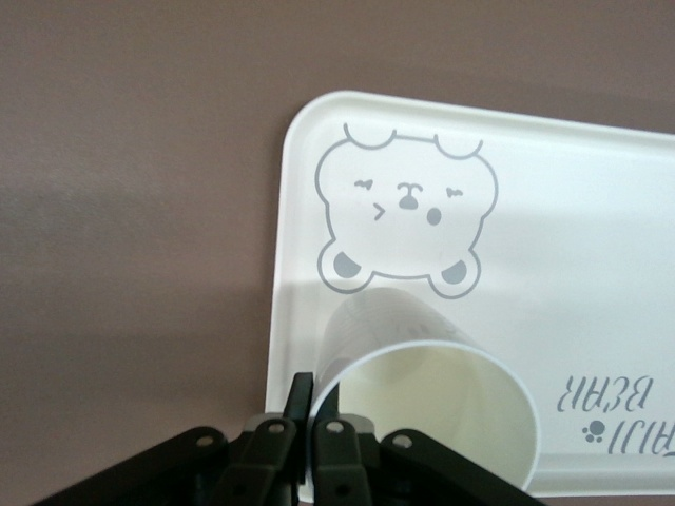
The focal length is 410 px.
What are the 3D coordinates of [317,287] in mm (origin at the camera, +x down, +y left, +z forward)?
(16, 12, 222)

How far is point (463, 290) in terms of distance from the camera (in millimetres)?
235

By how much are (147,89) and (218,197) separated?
0.063m

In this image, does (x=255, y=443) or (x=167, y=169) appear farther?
(x=167, y=169)

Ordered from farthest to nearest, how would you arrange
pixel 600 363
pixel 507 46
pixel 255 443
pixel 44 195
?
pixel 600 363 > pixel 507 46 > pixel 44 195 > pixel 255 443

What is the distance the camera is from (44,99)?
0.197 m

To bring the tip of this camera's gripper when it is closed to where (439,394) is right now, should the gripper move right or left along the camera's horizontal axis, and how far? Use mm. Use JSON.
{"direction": "right", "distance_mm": 58}

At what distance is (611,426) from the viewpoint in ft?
0.851

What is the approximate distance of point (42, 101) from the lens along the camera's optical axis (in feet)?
0.645

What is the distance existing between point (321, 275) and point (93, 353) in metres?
0.126

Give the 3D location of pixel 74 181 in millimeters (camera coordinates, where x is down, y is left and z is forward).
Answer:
(-38, 133, 202)

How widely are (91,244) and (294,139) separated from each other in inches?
4.58

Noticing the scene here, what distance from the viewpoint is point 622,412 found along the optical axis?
0.259 m

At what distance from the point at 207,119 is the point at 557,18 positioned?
20.2cm

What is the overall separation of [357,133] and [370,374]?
130mm

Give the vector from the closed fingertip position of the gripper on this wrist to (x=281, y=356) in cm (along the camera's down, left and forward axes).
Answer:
(-0.8, 2.2, 5.7)

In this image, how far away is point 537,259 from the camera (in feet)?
0.785

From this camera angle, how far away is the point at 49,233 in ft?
0.667

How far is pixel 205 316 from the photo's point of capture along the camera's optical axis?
21.9 cm

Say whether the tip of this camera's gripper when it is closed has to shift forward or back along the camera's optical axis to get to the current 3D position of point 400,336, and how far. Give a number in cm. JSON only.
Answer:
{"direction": "back", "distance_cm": 2.3}

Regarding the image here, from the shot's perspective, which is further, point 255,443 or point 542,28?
point 542,28

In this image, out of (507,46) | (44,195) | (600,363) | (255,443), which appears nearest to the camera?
(255,443)

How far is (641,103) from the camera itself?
0.241 m

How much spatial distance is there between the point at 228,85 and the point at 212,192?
2.16 inches

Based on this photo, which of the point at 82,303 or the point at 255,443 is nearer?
the point at 255,443

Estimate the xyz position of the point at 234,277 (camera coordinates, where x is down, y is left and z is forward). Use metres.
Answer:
(0.011, 0.057, 0.219)

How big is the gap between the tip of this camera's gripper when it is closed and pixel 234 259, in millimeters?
93
